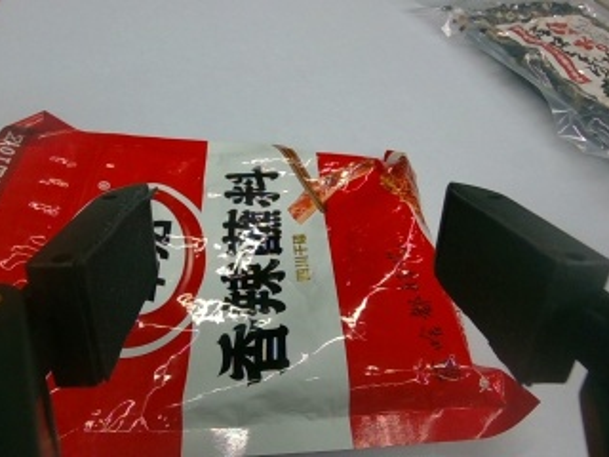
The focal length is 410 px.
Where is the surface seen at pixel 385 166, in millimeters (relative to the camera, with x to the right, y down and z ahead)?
(40, -31, 214)

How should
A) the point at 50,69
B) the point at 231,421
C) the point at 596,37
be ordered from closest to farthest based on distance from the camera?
the point at 231,421 < the point at 50,69 < the point at 596,37

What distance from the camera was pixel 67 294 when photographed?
0.227 feet

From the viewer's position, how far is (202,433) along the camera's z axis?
0.453 feet

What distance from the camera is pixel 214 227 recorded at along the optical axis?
0.617ft

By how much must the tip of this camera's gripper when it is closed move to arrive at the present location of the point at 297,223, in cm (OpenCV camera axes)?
(0.1, 0.2, 8.6)

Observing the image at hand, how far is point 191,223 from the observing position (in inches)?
7.41

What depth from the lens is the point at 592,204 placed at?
0.253 m

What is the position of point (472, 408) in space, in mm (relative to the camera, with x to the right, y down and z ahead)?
(59, 63, 150)

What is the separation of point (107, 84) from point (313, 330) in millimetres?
197

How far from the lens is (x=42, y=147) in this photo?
0.193 metres

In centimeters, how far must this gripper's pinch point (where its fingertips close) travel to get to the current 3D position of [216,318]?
7.4

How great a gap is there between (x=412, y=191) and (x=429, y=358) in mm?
79

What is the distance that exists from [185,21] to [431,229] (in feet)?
0.759

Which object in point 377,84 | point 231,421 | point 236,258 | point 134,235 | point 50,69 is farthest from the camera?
point 377,84

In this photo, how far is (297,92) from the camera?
27.0 cm

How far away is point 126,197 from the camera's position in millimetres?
96

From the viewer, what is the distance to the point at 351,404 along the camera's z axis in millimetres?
146

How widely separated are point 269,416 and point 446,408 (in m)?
0.062

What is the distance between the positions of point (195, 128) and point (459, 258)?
0.177 metres

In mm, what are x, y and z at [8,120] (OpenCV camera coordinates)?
(-162, -59, 212)

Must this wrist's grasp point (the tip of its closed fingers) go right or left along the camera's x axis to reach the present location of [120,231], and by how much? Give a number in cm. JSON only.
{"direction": "left", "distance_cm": 3.4}

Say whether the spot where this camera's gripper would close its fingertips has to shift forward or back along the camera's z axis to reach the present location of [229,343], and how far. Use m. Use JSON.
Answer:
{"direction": "forward", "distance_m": 0.048}

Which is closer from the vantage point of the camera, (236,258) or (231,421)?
(231,421)

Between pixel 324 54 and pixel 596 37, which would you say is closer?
pixel 324 54

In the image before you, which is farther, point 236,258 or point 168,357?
point 236,258

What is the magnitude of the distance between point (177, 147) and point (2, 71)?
12.7cm
